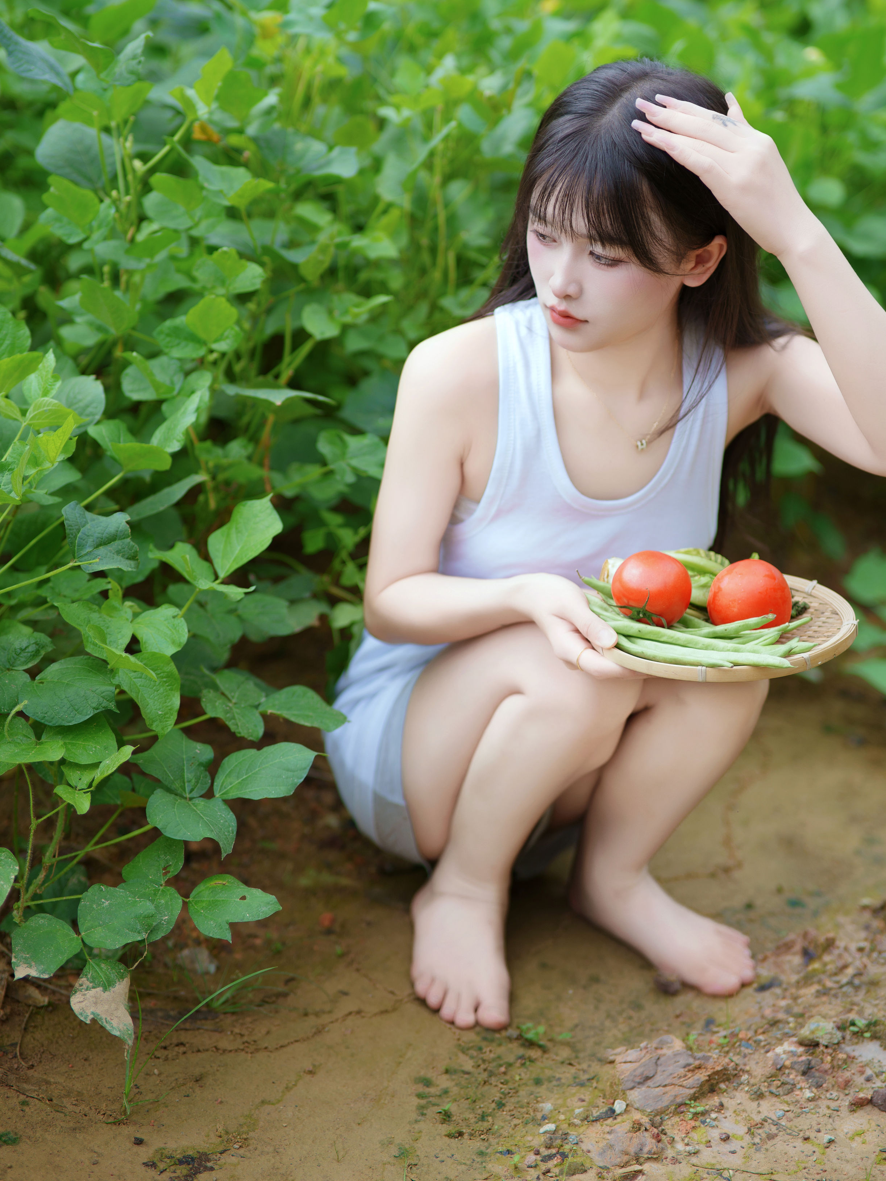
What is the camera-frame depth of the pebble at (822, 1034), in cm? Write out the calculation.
Opposite edges: (797, 1035), (841, 1034)
Real span across the view ≈ 4.0 cm
Span in the image = √((841 − 797)² + (1035 − 1034)²) = 44 px
Focal length ≈ 3600 px
Depth = focal length × real span / span in the image = 3600 × 4.0 / 44 = 327.3 cm
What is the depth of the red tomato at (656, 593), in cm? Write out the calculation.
Opposite edges: (611, 588), (691, 588)
Real span across the view ≈ 7.1 cm
Span in the image = 691 − 611 = 80 px
Depth = focal length × real span / span in the image = 3600 × 7.1 / 80 = 319.5 cm
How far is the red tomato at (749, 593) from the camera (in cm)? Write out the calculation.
Opposite edges: (707, 599), (792, 599)
Real span across the view ≈ 7.5 cm
Span in the image = 792 − 707 = 85 px
Depth = focal length × real span / span in the image = 3600 × 7.5 / 85 = 317.6 cm
